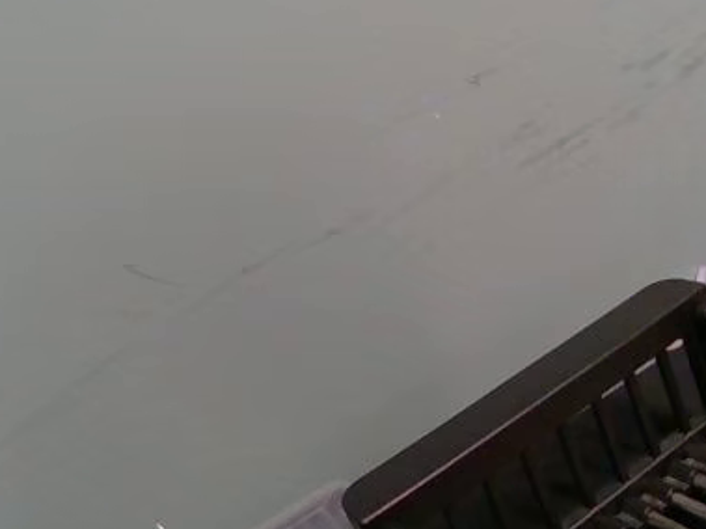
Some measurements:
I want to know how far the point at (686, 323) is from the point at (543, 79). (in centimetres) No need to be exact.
18cm
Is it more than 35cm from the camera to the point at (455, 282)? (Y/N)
Y
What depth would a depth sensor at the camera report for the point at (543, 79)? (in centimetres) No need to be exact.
47cm
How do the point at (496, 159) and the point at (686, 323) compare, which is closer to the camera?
The point at (686, 323)
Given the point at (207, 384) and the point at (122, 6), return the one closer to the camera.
The point at (122, 6)
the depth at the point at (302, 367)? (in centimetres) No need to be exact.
48cm
